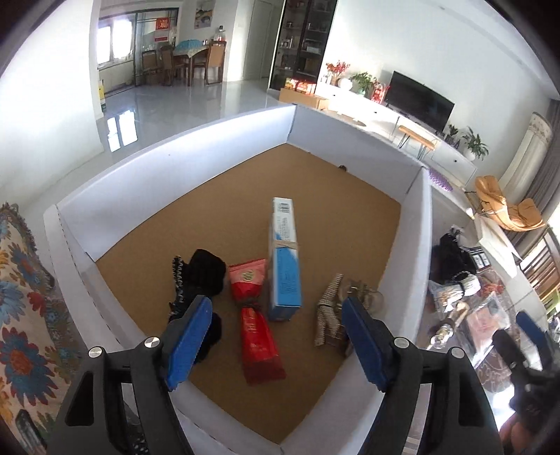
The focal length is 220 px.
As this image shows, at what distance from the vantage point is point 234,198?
29.1 cm

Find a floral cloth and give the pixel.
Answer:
[24, 315]

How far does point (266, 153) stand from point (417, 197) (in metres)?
0.274

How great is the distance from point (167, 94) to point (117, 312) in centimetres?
382.5

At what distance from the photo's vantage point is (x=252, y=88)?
2.978 meters

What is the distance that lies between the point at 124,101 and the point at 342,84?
347.7 cm

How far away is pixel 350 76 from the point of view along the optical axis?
2.109 meters

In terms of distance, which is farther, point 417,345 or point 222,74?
point 222,74

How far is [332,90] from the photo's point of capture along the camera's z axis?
226.6 centimetres

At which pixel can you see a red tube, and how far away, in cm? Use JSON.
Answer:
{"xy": [253, 322], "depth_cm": 17.3}

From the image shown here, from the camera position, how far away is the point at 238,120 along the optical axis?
0.884ft

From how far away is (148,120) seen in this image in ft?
6.067

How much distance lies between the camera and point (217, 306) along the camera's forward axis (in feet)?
0.643

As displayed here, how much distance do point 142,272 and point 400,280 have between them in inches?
10.43

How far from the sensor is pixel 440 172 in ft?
6.564

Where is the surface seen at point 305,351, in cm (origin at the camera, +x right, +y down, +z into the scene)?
(2.9, 10.2, 18.1)

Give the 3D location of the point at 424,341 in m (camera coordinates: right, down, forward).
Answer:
(0.193, 0.127, 0.206)

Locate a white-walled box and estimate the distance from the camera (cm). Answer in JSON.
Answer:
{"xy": [168, 164], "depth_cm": 21.9}

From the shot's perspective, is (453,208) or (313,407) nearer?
(313,407)

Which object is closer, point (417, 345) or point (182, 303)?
point (182, 303)
